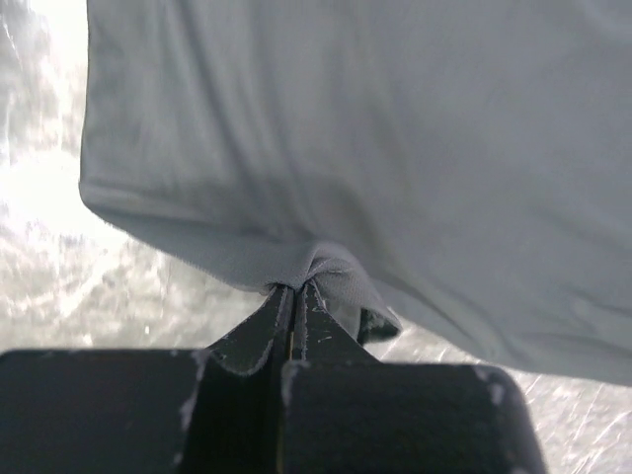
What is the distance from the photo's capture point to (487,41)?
0.821 ft

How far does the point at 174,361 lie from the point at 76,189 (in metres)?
0.216

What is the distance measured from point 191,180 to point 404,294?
169mm

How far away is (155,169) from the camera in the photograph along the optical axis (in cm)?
21.8

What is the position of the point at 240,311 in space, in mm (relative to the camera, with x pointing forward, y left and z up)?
(258, 49, -48)

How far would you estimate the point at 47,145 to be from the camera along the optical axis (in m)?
0.201

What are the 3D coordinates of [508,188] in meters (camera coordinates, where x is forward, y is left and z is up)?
(0.287, -0.145, 0.038)

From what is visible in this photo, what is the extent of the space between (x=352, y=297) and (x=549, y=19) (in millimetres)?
242

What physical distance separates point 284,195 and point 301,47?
86 mm

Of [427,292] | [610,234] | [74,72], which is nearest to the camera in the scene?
[74,72]

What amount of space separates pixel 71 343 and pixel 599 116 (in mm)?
403

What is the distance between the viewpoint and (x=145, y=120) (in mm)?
210

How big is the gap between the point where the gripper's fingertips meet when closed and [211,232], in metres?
0.104

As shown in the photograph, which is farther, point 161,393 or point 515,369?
point 515,369

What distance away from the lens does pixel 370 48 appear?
23.2 centimetres

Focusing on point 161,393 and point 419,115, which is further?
point 419,115

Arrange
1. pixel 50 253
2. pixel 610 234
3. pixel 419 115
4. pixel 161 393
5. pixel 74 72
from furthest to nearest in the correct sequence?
pixel 610 234 > pixel 419 115 > pixel 50 253 > pixel 74 72 > pixel 161 393

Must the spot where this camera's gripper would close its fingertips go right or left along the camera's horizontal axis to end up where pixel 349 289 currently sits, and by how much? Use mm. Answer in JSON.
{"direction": "right", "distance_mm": 20}

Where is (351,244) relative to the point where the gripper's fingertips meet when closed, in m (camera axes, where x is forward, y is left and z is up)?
(0.116, -0.031, 0.014)

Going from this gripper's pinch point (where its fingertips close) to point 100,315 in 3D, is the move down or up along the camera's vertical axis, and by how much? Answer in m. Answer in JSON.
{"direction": "down", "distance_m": 0.029}

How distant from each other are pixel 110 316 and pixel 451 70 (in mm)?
266

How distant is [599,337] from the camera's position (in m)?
0.359

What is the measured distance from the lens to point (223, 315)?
0.255 m

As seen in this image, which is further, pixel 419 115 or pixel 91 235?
pixel 419 115

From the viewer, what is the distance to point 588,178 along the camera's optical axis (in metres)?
0.306

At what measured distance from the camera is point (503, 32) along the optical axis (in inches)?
9.88

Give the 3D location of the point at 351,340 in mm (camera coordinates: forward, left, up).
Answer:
(87, -8, -23)
